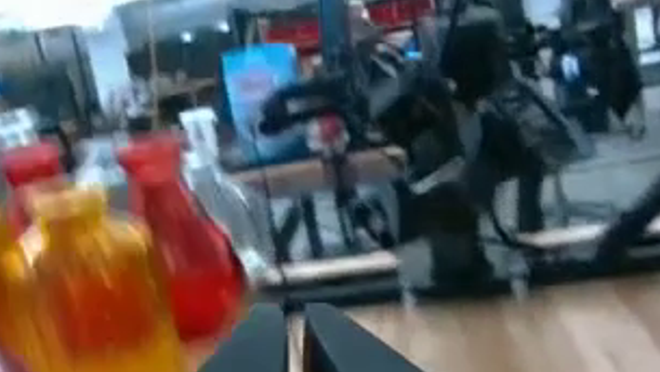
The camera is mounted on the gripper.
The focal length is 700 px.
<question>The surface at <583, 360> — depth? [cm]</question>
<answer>57.5 centimetres</answer>
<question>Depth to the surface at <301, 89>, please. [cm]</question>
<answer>188.0 centimetres</answer>
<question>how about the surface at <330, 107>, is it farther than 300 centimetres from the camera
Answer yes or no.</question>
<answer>no</answer>
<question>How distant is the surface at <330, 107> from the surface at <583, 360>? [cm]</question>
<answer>140.1 centimetres</answer>
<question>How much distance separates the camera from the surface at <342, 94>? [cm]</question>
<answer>192.6 centimetres</answer>
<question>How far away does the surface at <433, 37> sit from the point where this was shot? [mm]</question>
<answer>615 millimetres</answer>
